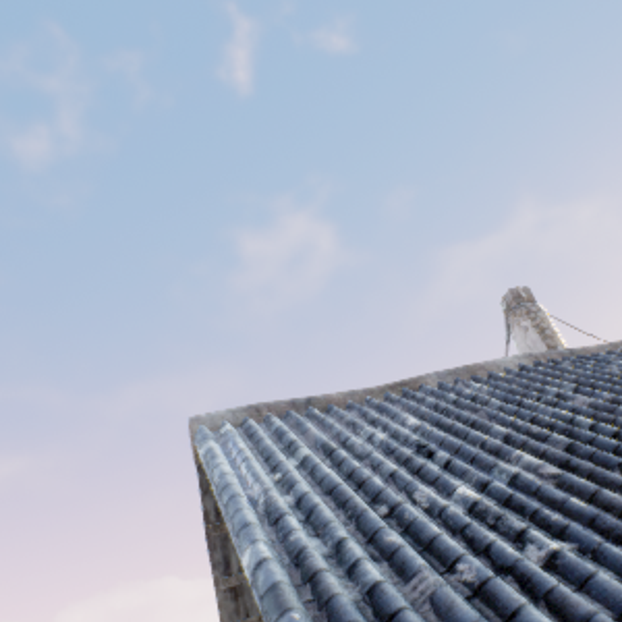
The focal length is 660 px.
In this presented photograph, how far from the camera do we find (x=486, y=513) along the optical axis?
323cm

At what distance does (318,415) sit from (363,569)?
9.49 feet

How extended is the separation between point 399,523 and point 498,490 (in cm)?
60

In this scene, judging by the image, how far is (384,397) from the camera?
20.4 feet

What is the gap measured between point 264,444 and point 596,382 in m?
2.83

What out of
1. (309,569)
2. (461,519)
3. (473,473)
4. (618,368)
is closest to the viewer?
(309,569)

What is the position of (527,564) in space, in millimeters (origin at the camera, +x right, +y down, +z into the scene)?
(895, 1058, 2597)

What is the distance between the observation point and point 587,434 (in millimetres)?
4127

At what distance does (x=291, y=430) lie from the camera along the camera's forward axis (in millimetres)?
5545

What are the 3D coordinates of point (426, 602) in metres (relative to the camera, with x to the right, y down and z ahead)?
(0.46, 1.16, 2.56)

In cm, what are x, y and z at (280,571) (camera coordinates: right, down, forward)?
(-11, 116, 298)

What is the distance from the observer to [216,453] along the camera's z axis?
496cm

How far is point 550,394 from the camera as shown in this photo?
5405 millimetres

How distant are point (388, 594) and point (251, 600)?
420 cm

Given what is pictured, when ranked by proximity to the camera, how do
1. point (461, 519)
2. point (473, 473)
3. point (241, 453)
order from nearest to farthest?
point (461, 519) < point (473, 473) < point (241, 453)

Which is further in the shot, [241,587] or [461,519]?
[241,587]

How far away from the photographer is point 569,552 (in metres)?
2.64

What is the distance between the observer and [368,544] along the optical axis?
3190 millimetres

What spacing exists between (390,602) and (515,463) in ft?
5.58

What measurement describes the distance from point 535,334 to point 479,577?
30.2ft

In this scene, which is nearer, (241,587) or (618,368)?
(618,368)

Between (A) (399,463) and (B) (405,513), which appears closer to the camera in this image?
(B) (405,513)

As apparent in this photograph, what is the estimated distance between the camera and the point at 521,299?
38.5 ft
